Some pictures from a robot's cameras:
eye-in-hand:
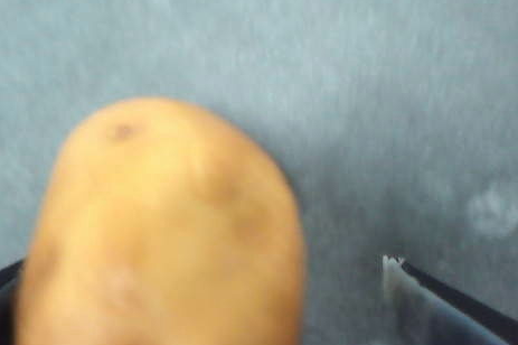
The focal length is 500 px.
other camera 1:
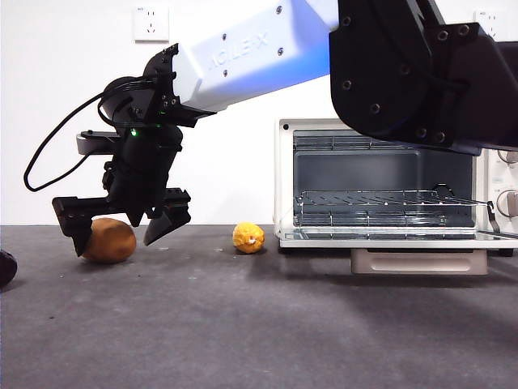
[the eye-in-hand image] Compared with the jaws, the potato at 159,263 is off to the left.
